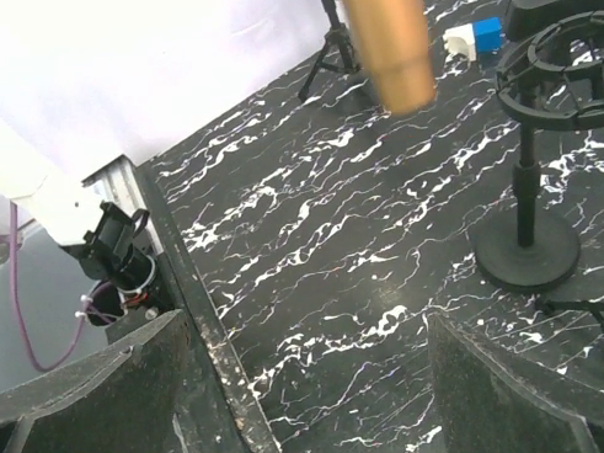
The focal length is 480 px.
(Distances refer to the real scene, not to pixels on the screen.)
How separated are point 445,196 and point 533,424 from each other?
1.864ft

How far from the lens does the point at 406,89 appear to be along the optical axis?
0.721 ft

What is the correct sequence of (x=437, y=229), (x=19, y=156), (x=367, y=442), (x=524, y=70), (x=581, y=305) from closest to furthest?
(x=524, y=70) < (x=581, y=305) < (x=367, y=442) < (x=19, y=156) < (x=437, y=229)

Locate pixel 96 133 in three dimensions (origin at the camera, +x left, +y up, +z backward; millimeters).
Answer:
(367, 165, -877)

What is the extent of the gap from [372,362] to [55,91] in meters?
0.667

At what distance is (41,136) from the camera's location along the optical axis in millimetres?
839

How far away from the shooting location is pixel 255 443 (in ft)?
1.706

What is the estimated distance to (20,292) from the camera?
0.817 m

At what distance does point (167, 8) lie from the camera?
0.803 m

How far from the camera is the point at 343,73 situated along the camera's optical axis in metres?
0.825

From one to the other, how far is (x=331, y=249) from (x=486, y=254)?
0.195 meters

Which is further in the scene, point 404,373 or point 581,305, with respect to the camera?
point 404,373

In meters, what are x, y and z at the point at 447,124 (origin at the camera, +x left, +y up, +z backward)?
(-0.206, 0.143, -0.691)

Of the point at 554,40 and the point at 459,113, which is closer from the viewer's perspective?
the point at 554,40

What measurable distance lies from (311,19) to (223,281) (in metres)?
0.544

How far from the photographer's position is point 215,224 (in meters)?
0.740

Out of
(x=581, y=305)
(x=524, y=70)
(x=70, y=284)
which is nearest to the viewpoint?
(x=524, y=70)

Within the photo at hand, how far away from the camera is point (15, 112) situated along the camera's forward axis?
79.7 cm

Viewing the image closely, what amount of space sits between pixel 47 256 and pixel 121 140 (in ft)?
0.808

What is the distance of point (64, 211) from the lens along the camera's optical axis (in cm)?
57.0

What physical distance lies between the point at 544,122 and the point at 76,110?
30.94 inches

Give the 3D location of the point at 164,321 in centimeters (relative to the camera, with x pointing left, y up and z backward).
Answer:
(3.7, -2.6, -13.0)

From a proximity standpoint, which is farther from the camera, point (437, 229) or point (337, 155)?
point (337, 155)
